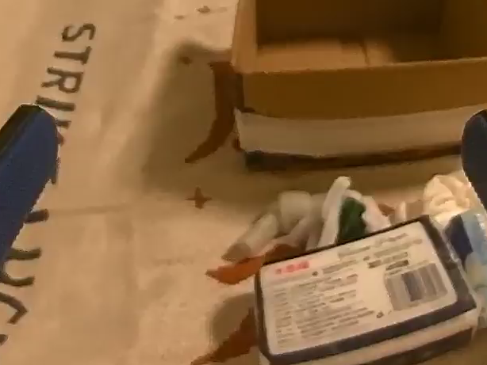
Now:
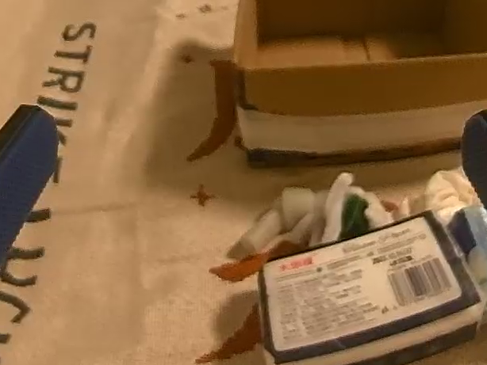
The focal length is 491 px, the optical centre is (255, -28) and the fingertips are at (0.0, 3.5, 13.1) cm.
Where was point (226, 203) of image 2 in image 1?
[223, 205]
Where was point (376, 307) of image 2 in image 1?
[371, 312]
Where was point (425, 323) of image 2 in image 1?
[420, 328]
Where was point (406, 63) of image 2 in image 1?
[404, 67]
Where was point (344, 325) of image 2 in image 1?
[339, 329]
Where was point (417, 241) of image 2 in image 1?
[414, 245]
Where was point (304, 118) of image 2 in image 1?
[301, 121]
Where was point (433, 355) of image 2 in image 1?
[427, 360]
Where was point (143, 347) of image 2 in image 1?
[136, 349]
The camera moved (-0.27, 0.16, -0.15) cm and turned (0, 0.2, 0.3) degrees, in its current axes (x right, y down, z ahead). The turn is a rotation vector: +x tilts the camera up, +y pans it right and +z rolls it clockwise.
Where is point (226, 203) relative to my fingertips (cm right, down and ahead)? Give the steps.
Match in image 1: (223, 205)
Lens distortion: too large to triangulate
Depth by eye ≈ 34.8 cm
Right of the camera ≈ -2.3 cm
Down from the camera ≈ 17.8 cm
Offset = (right, down, depth) − fingertips = (-2.3, 17.8, 34.8) − (0.0, 3.5, 13.1) = (-2.3, 14.3, 21.7) cm
Between the fingers? no
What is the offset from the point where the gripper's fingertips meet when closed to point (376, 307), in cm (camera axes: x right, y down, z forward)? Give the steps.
Match in image 1: (371, 312)
Lens distortion: too large to triangulate
Depth by eye ≈ 20.3 cm
Right of the camera ≈ 6.2 cm
Down from the camera ≈ 17.2 cm
Offset = (right, down, depth) − fingertips = (6.2, 17.2, 20.3) − (0.0, 3.5, 13.1) = (6.2, 13.7, 7.2) cm
Between the fingers? no
